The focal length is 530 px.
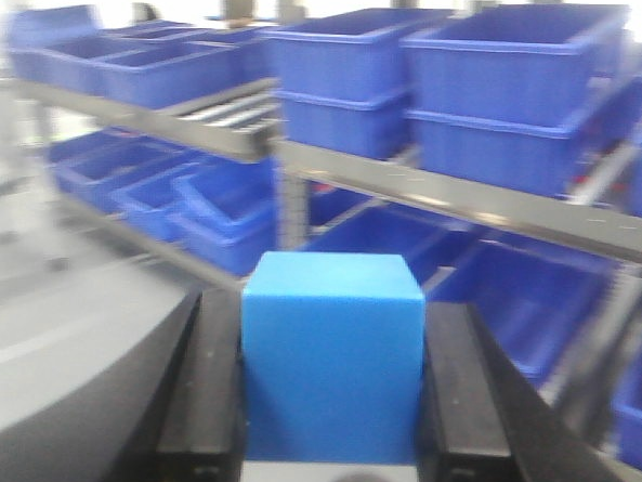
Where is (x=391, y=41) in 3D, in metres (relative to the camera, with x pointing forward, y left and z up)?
(1.147, -0.152, 0.430)

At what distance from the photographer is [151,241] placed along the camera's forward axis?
3.012 m

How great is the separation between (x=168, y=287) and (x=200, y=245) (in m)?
0.536

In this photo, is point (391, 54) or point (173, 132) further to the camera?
point (173, 132)

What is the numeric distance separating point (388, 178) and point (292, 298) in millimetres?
1172

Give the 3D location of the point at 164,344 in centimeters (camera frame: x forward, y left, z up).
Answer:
(9.4, 2.7, -1.8)

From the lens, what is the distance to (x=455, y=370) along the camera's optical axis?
0.307ft

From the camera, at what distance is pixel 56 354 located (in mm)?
2518

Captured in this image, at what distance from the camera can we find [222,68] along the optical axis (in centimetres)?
207.3

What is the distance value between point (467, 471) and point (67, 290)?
332.1cm

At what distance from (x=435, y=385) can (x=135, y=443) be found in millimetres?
48

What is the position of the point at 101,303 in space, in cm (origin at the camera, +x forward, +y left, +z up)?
(293.1, 119.1, -33.9)

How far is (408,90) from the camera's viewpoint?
4.075 ft

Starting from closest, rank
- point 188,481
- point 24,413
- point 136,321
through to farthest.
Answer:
point 188,481 → point 24,413 → point 136,321

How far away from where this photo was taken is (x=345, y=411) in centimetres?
10.4

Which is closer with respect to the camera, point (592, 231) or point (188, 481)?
point (188, 481)

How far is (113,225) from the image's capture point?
3.233 meters

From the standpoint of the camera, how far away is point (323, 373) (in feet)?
0.331

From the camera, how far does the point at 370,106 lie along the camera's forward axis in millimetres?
1187

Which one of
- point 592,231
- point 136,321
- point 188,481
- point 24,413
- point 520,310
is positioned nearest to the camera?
point 188,481

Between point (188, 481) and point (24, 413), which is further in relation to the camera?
point (24, 413)

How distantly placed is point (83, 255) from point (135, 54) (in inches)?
68.17

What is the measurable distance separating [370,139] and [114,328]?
1993 mm
